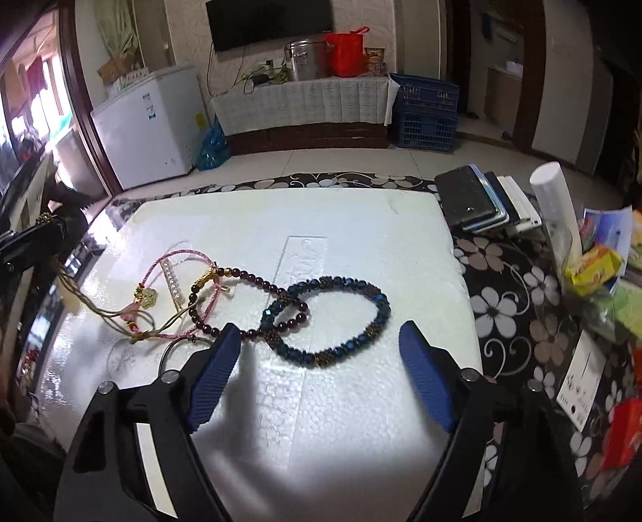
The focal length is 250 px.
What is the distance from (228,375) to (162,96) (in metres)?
1.774

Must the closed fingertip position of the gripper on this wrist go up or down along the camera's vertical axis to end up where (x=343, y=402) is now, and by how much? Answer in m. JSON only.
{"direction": "down", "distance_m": 0.027}

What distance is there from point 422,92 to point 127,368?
1.740 meters

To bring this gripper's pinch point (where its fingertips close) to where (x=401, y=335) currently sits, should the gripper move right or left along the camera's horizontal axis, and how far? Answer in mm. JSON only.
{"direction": "right", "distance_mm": 40}

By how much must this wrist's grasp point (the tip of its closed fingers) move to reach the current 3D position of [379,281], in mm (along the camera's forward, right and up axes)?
(17, 37, 26)

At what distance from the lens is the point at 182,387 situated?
0.067m

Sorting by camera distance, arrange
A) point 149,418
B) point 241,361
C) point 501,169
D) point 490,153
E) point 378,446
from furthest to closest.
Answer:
point 490,153 → point 501,169 → point 241,361 → point 378,446 → point 149,418

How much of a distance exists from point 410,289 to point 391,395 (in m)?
0.064

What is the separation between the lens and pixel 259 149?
1.595 metres

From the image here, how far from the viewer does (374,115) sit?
4.269ft

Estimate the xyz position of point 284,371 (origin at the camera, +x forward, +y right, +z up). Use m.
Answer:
(0.114, -0.016, -0.053)

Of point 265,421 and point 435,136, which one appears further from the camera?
point 435,136

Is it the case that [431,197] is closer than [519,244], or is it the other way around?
[431,197]

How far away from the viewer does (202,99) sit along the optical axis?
1523 millimetres

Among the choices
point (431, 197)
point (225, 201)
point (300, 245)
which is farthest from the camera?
point (225, 201)

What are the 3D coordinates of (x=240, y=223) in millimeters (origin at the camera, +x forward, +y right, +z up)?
(197, -64, 34)

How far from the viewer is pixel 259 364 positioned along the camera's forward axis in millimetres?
117

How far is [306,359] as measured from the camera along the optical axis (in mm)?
113

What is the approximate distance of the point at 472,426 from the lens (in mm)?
47

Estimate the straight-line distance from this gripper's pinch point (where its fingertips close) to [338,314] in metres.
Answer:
0.015

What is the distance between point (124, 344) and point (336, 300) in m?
0.150

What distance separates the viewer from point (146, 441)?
0.279 feet

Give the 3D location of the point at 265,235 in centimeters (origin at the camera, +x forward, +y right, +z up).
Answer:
(18.3, -3.9, 2.2)

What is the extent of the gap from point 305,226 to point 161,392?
0.489 ft

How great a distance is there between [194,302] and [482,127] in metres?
2.955

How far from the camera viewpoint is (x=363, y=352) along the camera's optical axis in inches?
4.62

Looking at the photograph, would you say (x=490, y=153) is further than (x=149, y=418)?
Yes
